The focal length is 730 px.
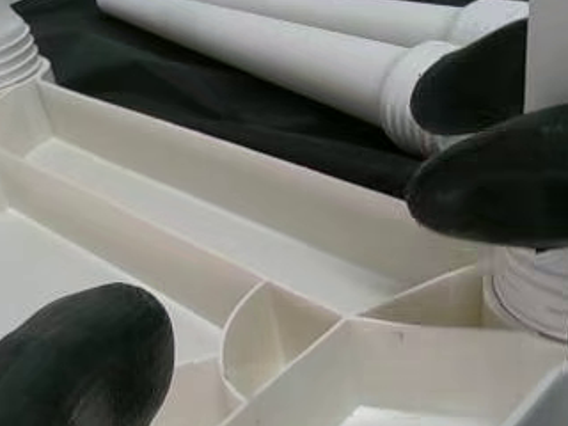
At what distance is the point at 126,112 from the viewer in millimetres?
318

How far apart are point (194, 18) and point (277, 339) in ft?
0.88

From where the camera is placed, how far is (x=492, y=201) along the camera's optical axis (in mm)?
129

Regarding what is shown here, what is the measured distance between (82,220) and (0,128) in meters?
0.10

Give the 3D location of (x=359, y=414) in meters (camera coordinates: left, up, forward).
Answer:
(-0.019, -0.050, 0.177)

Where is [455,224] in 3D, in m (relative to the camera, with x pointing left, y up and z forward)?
(-0.032, -0.002, 0.135)

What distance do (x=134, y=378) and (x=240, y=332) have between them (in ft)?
0.37

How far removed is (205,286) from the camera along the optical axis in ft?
0.77

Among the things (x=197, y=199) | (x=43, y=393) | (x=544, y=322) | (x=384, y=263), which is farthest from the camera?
(x=197, y=199)

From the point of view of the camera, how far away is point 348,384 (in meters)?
0.18

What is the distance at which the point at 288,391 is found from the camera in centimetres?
17.4

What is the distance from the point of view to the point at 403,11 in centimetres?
36.5

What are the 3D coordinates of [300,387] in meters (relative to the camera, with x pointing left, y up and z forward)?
(-0.004, -0.043, 0.175)

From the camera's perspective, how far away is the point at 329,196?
0.802 ft

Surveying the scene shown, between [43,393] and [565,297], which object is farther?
[565,297]

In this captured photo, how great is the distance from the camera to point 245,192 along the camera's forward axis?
0.27 metres

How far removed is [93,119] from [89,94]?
0.08 meters

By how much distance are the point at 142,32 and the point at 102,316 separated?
0.42 meters

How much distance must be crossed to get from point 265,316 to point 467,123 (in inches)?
3.01

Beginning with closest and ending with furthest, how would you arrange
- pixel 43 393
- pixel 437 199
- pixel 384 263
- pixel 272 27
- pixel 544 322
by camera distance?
pixel 43 393 < pixel 437 199 < pixel 544 322 < pixel 384 263 < pixel 272 27

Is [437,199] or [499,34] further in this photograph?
[499,34]

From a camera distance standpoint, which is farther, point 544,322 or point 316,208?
point 316,208

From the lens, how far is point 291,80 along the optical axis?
351 millimetres
